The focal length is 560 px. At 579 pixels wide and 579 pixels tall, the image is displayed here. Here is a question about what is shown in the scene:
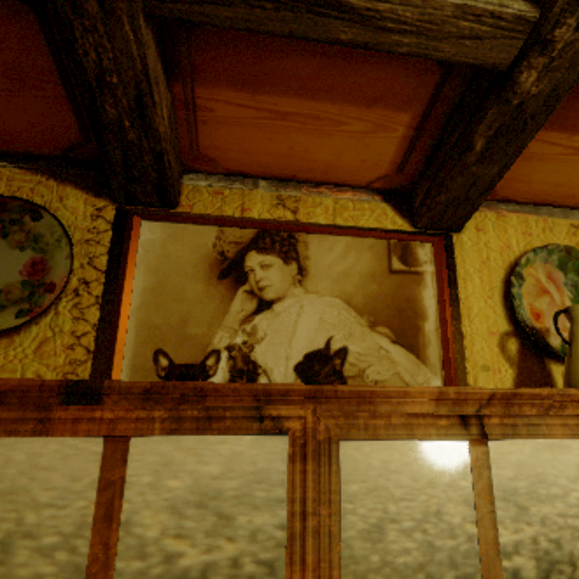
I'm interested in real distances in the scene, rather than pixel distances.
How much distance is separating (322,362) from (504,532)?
25.9 inches

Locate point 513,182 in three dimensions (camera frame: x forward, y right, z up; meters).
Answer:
(1.63, 0.69, 0.32)

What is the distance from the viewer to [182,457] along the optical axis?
877 mm

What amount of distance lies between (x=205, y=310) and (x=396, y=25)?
83 centimetres

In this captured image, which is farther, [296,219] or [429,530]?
[296,219]

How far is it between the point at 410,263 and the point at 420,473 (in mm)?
781

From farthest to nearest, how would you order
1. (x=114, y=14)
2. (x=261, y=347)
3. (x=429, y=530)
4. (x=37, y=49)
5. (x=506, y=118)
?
(x=261, y=347) > (x=37, y=49) > (x=506, y=118) > (x=114, y=14) > (x=429, y=530)

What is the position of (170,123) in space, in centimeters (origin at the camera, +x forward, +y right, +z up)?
(139, -27, 39)

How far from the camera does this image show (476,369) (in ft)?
4.95

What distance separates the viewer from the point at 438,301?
1.56 metres

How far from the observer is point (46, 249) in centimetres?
151

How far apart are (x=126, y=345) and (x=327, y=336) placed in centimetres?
50

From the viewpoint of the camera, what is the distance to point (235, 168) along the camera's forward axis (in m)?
1.63

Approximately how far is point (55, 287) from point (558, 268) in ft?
4.62

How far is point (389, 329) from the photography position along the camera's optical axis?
152 cm

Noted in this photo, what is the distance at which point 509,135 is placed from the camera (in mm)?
1241

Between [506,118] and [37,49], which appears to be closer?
[506,118]

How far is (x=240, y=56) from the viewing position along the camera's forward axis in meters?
1.25

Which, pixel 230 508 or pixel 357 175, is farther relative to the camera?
pixel 357 175

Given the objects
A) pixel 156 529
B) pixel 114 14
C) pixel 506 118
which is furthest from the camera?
pixel 506 118

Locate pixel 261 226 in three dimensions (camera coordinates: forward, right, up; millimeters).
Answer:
(1591, -67, 174)

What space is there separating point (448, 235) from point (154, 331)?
884 mm

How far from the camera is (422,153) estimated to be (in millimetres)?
1520
